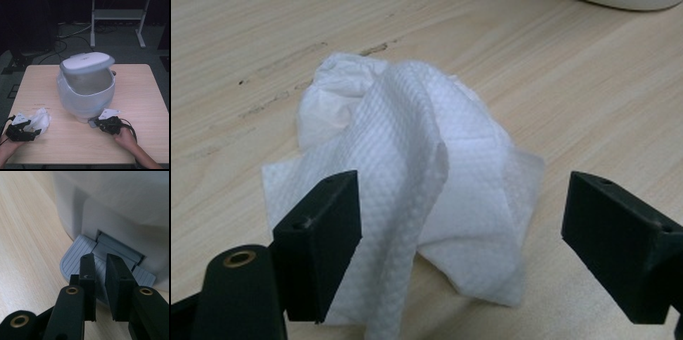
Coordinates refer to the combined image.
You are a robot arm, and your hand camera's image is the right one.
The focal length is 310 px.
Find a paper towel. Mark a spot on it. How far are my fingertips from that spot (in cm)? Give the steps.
Where the fingertips would meet: pixel (461, 190), depth ≈ 11.4 cm
Paper towel: pixel (419, 134), depth ≈ 9.5 cm
Forward = object depth - fingertip depth = 9.5 - 11.4 = -1.9 cm
Right of the fingertips ≈ -1.5 cm
Down from the fingertips ≈ -1.9 cm
Distance = √(forward² + right² + down²) = √((-1.9)² + (-1.5)² + (-1.9)²) = 3.1 cm
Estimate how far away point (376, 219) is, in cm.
9.9
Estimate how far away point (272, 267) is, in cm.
6.1
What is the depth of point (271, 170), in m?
0.151
